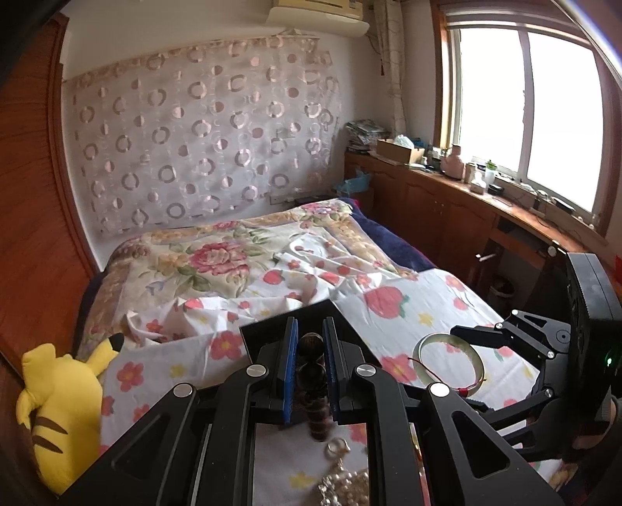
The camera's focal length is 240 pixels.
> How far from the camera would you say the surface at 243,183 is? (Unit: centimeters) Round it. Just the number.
188
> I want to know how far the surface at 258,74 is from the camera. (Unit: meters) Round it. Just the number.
1.41
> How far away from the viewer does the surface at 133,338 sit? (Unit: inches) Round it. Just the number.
21
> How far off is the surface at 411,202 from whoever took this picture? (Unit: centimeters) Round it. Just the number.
157
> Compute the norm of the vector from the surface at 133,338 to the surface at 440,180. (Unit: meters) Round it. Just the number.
1.72
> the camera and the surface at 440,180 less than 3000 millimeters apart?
Yes.
